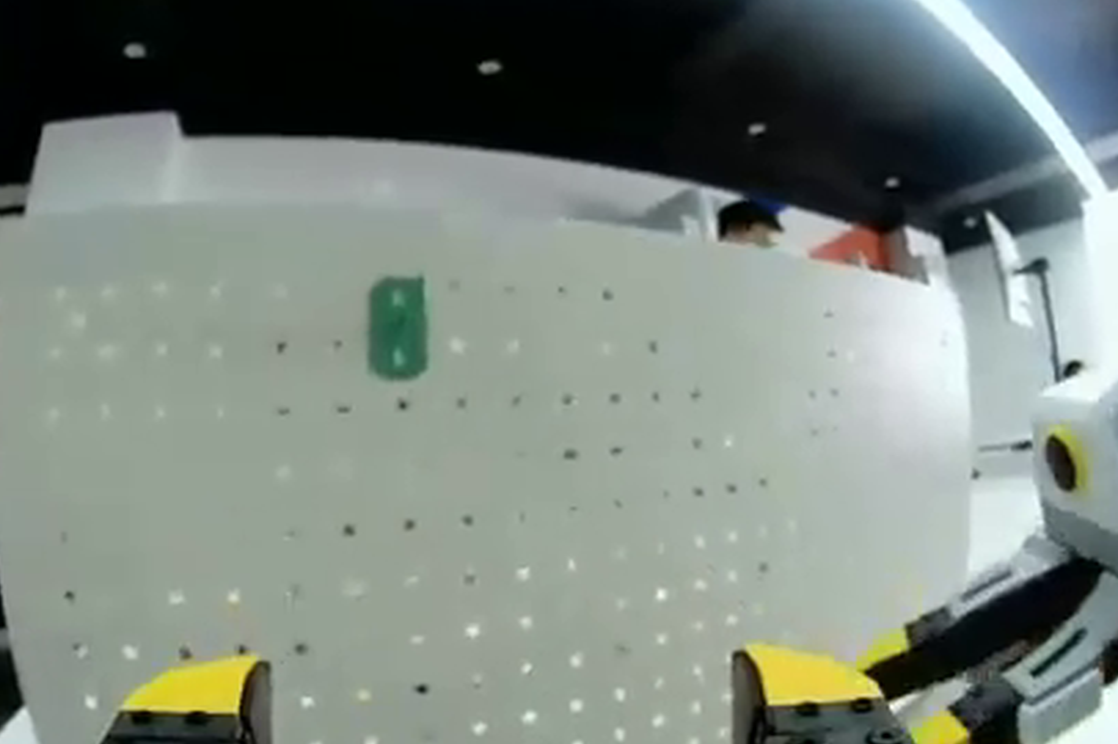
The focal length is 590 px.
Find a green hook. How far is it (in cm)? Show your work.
Pixel: (397, 323)
Endpoints: (397, 276), (397, 378)
Apparent span = 378 - 276 = 102 px
Physical span: about 4.5 cm
Distance = focal length * physical span / apparent span = 590 * 4.5 / 102 = 26.0 cm
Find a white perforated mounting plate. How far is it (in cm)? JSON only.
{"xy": [483, 541], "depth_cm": 25.4}
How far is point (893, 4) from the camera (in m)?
1.835
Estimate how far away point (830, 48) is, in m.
2.190
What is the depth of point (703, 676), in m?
0.290
